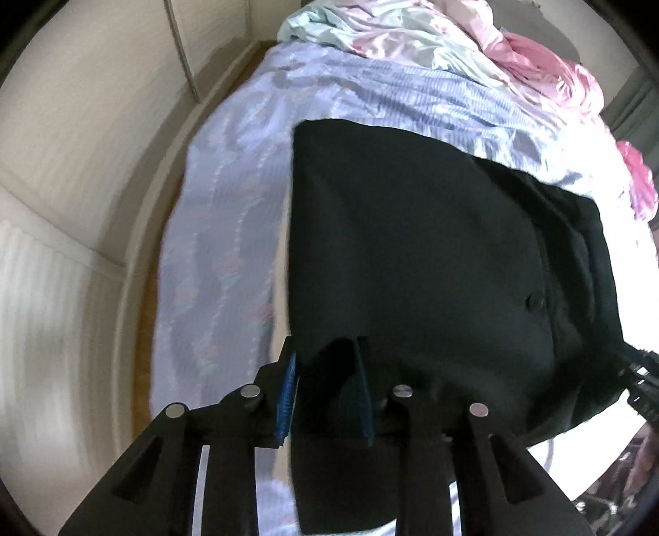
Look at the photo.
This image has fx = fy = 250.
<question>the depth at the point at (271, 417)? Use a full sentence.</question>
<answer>The range from the camera to the point at (271, 417) is 6.8 centimetres.</answer>
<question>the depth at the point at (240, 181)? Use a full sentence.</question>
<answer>The range from the camera to the point at (240, 181) is 25.6 centimetres.</answer>
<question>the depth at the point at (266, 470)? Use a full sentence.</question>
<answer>The range from the camera to the point at (266, 470) is 18.0 centimetres.</answer>
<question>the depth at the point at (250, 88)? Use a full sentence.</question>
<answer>The range from the camera to the point at (250, 88) is 31.6 centimetres.</answer>
